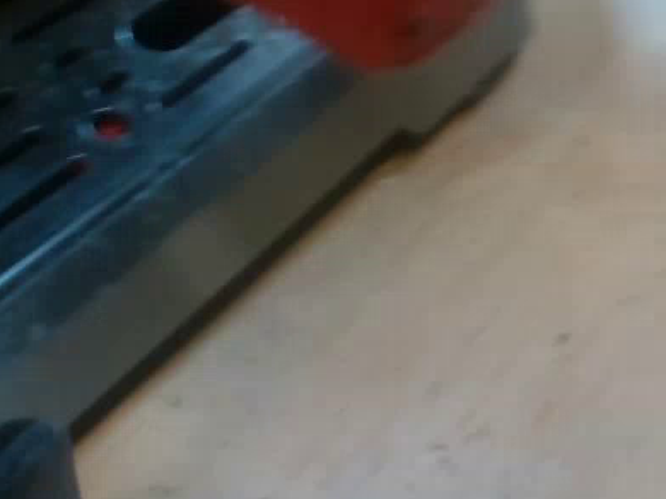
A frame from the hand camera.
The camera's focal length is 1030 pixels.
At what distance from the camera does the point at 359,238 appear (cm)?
30.3 centimetres from the camera.

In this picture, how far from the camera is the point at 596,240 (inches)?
It's about 12.1 inches away.

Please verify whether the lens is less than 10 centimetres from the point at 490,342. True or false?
False

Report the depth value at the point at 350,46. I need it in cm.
The point at 350,46 sits about 8.8 centimetres away.

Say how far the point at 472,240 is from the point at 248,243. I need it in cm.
Roughly 7.3 centimetres in a straight line.

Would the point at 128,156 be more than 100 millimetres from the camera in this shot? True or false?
True

